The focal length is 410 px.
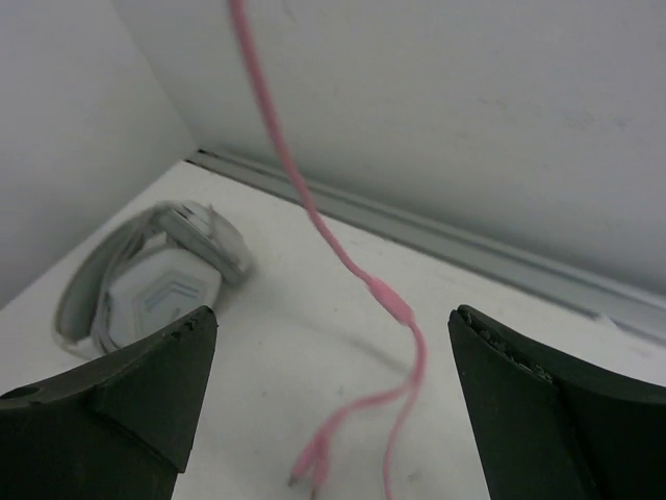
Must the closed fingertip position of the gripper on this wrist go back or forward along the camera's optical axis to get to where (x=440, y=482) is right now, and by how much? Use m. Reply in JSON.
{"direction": "forward", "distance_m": 0.138}

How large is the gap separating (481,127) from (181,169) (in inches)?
18.75

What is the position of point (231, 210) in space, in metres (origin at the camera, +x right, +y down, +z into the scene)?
(-0.143, -0.056, 0.550)

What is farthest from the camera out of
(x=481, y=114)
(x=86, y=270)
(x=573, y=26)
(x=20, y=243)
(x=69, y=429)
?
(x=20, y=243)

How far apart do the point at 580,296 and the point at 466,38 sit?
24.5 centimetres

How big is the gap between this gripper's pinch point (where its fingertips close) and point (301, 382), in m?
0.236

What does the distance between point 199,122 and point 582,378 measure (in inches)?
28.80

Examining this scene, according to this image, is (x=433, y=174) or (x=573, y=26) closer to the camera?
(x=573, y=26)

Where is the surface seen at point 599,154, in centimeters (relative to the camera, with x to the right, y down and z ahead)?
(20.4, -7.6, 31.5)

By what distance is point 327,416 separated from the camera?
338 mm

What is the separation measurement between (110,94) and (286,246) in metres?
0.412

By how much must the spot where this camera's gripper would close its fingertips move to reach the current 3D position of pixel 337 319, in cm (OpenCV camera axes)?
(0.2, 4.1, 24.8)

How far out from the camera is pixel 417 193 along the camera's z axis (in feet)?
1.579

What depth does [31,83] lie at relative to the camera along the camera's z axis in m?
0.556

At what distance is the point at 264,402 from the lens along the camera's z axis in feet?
1.181

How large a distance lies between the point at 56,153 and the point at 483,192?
60.6 centimetres

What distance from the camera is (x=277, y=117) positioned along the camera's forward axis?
55.1 centimetres

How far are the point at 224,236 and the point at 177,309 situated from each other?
8.1cm

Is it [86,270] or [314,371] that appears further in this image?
[86,270]

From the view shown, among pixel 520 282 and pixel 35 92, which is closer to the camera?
pixel 520 282

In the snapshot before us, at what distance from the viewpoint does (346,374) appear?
0.358 meters

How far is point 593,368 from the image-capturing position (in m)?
0.088

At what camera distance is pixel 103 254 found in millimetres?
492

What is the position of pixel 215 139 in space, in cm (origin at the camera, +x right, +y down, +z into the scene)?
(-21.2, -19.7, 70.8)

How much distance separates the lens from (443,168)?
42.9cm

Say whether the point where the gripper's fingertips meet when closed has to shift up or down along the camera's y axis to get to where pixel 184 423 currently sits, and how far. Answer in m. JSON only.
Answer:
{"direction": "down", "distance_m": 0.025}

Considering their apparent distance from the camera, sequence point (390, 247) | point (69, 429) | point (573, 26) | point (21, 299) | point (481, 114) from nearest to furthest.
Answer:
1. point (69, 429)
2. point (573, 26)
3. point (481, 114)
4. point (390, 247)
5. point (21, 299)
